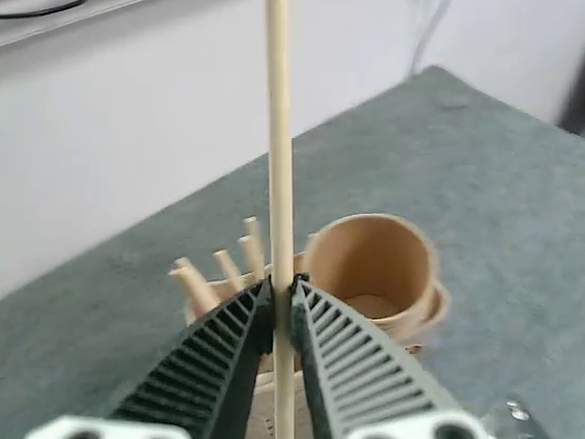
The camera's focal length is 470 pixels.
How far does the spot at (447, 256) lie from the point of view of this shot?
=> Around 49.9cm.
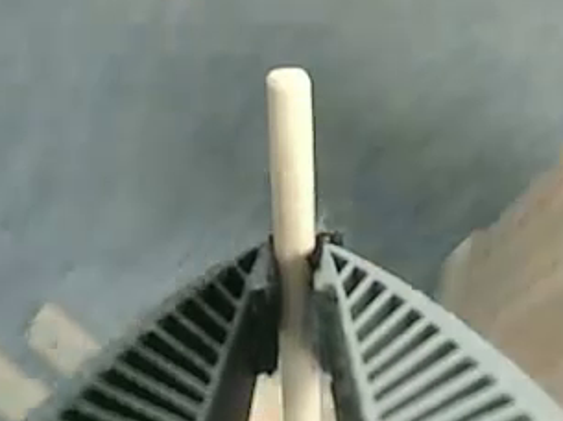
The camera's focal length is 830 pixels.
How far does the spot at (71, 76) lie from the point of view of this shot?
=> Around 35.5cm.
